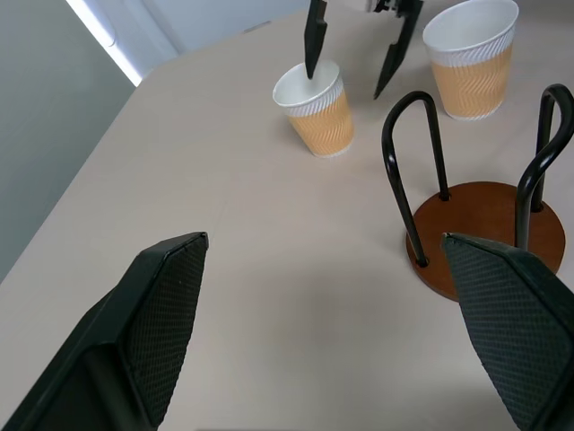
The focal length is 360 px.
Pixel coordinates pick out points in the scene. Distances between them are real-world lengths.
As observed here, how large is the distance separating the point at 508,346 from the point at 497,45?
0.286m

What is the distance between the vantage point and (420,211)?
297mm

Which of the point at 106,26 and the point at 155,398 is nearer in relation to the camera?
the point at 155,398

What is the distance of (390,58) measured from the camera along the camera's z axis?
32.2 centimetres

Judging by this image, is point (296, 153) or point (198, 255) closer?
point (198, 255)

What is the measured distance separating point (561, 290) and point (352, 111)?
0.381 metres

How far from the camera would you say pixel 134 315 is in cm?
6.2

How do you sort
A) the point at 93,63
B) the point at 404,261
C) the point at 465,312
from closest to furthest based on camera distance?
the point at 465,312
the point at 404,261
the point at 93,63

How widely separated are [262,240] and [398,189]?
0.193 m

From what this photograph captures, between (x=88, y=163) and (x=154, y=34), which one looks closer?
(x=88, y=163)

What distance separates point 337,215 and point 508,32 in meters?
0.201

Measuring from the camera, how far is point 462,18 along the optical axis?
1.032 ft

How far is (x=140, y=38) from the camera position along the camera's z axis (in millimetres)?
912

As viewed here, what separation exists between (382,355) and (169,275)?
0.219 metres

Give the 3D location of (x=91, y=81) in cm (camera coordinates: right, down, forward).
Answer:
(-49.1, -34.4, 87.9)

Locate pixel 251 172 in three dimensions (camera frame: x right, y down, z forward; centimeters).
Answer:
(-4.3, -5.5, 43.8)

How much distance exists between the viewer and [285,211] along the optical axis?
1.233 feet

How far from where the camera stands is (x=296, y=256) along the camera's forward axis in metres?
0.336

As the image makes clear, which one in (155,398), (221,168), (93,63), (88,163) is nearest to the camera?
(155,398)

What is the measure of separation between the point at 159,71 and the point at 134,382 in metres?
0.897

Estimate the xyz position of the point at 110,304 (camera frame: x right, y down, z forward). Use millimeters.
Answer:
(-32, 16, 64)

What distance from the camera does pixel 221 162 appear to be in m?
0.477

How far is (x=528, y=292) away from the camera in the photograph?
0.221 ft
